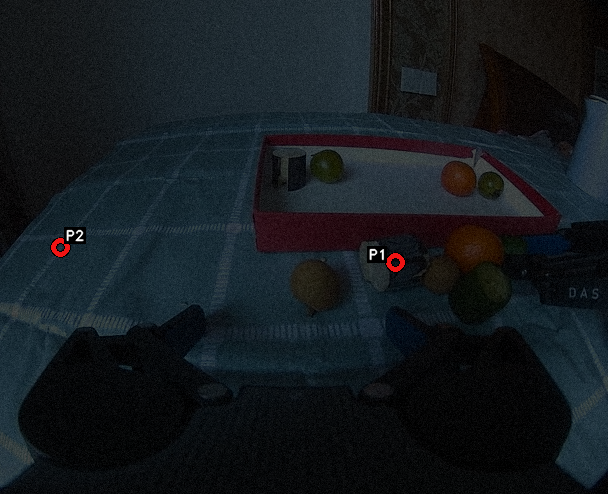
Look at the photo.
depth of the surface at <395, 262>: 15.3 centimetres
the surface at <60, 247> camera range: 20.2 centimetres
